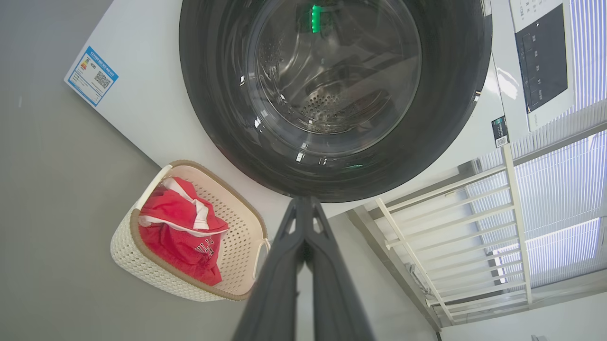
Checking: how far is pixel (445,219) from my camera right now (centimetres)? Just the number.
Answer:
185.1
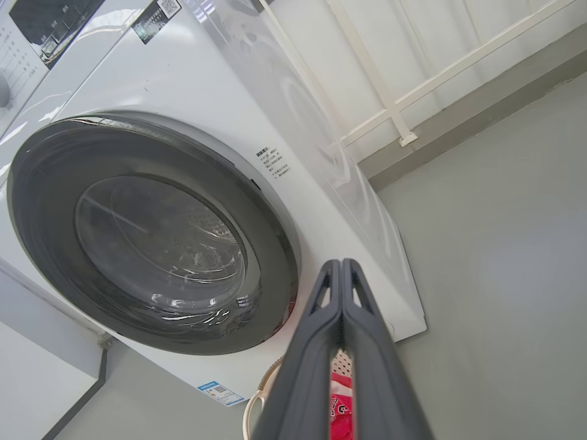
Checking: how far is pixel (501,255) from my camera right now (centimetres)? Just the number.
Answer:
65.4
